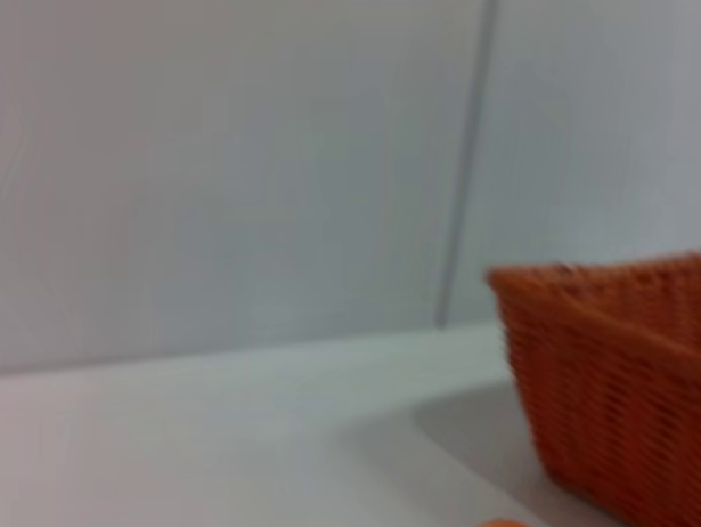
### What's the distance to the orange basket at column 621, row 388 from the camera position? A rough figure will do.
About 353 mm

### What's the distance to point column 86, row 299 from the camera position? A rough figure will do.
About 469 mm

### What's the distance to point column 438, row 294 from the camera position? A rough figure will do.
About 611 mm

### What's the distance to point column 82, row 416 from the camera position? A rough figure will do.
About 422 mm

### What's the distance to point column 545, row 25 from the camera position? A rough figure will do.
About 565 mm

